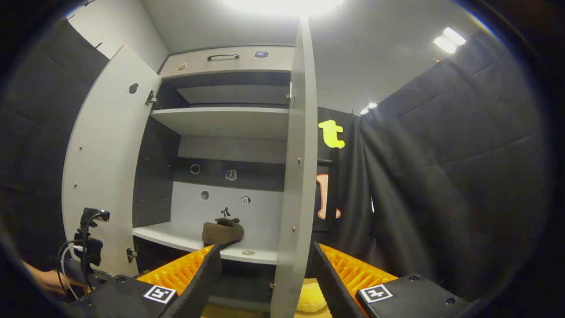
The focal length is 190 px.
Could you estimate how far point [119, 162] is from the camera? Around 0.369m.
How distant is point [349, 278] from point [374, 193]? Straight line: 1.158m.
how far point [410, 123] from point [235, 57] It's about 0.956m.
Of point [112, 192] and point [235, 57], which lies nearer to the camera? Point [112, 192] is the nearer one.
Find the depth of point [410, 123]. I'd estimate 0.855m.
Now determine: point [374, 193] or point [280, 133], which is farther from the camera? That would be point [374, 193].
